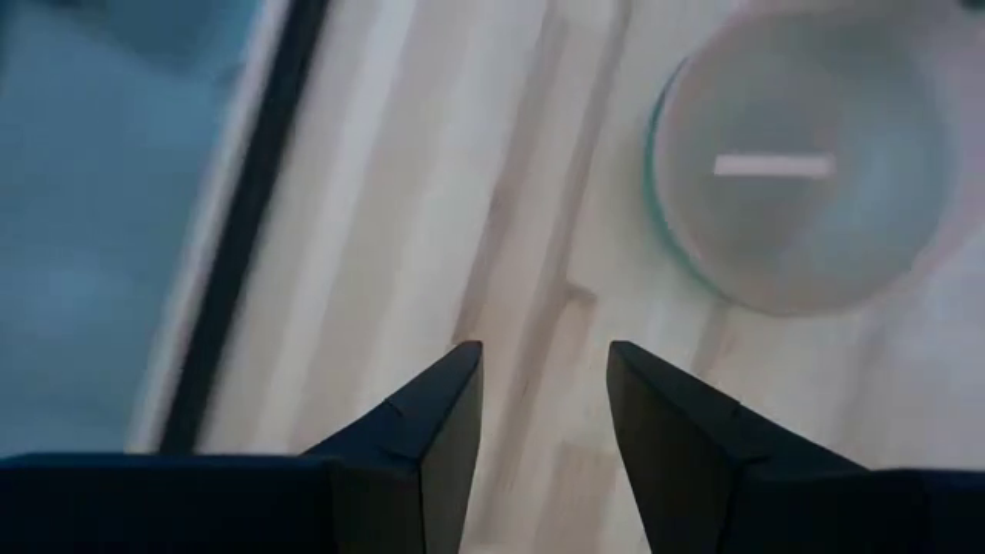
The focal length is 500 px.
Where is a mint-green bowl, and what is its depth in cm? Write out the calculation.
Pixel: (801, 162)
Edges: (646, 174), (948, 153)
Apparent span = √((948 - 646)² + (174 - 153)²) = 303 px
Real span ≈ 20.0 cm
Depth = focal length × real span / apparent span = 500 × 20.0 / 303 = 33.0 cm
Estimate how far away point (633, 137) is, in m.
0.334
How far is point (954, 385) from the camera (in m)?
0.327
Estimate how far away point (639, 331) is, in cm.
33.4
